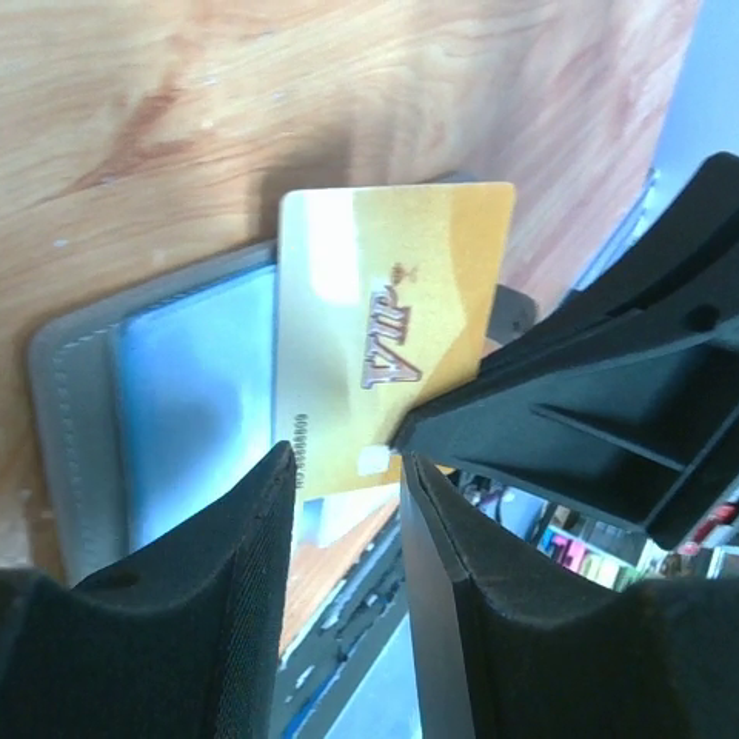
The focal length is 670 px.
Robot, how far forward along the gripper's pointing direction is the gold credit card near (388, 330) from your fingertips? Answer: 3 cm
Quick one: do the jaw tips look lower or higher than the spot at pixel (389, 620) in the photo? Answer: higher
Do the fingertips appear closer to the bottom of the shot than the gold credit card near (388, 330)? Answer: yes
